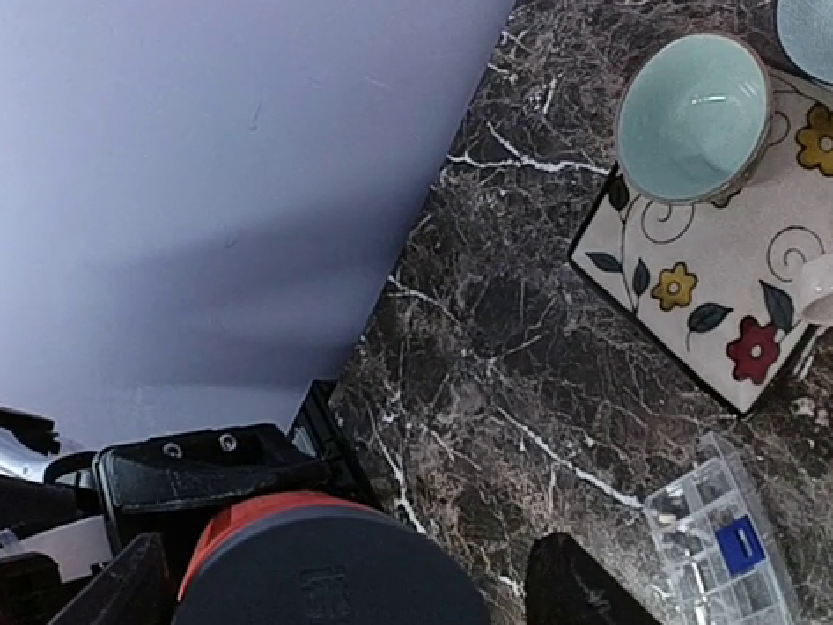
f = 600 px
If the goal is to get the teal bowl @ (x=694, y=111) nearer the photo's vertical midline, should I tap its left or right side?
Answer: right
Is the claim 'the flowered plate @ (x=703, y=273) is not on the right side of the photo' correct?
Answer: no
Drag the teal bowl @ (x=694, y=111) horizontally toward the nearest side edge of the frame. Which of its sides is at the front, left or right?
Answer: right
